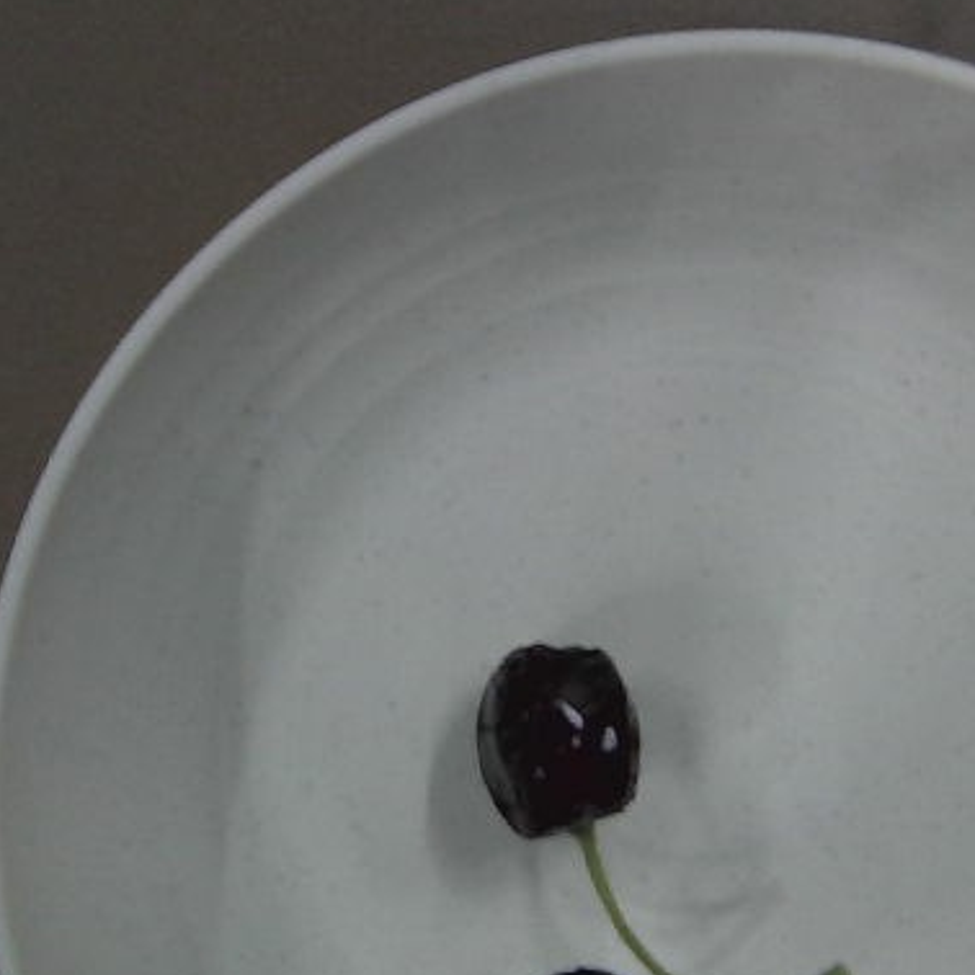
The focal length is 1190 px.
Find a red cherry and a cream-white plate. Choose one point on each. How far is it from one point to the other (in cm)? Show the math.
Red cherry: at (561, 738), depth ≈ 15.9 cm
Cream-white plate: at (179, 393), depth ≈ 15.9 cm
Gap across the image ≈ 6.9 cm
Depth gap = 15.9 - 15.9 = 0.0 cm
Total distance = √(gap across the image² + depth gap²) = √(6.9² + 0.0²) = 6.9 cm
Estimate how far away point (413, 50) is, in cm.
17.8
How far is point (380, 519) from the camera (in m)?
0.178
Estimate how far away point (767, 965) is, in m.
0.184
